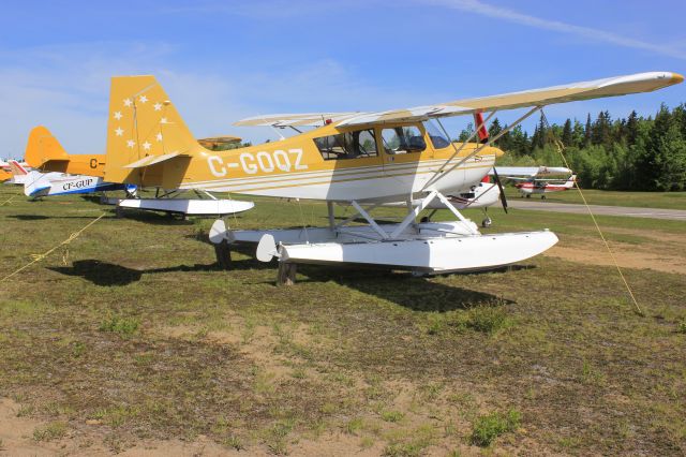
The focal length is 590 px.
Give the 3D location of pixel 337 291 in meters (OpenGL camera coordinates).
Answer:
(-0.09, -0.97, -9.16)

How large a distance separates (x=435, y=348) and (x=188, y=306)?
3503mm

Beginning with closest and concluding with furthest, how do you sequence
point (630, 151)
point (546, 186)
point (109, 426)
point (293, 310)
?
point (109, 426)
point (293, 310)
point (546, 186)
point (630, 151)

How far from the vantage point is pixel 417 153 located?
1094 cm

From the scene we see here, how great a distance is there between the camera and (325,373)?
5418 millimetres

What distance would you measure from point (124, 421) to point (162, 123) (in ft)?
22.4

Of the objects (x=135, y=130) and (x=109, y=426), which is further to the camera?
(x=135, y=130)

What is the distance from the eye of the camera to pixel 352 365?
5672 millimetres

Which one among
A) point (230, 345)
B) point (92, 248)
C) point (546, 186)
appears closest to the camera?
point (230, 345)

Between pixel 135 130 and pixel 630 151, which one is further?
pixel 630 151

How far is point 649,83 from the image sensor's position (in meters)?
7.61

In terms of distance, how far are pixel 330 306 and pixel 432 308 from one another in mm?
1390

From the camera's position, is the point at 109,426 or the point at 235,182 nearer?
the point at 109,426

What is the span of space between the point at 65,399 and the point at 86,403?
0.68ft

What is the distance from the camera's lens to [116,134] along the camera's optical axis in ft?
32.6

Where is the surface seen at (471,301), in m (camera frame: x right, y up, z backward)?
(1.82, -1.04, -8.38)

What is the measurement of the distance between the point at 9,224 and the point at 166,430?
16.5 meters

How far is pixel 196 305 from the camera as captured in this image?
316 inches

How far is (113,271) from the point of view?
10391mm

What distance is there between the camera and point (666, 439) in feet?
13.6

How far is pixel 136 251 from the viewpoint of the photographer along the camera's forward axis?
43.2 feet

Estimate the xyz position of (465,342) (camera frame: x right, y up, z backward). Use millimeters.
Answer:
(1332, -1239, -6422)

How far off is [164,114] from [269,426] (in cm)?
725
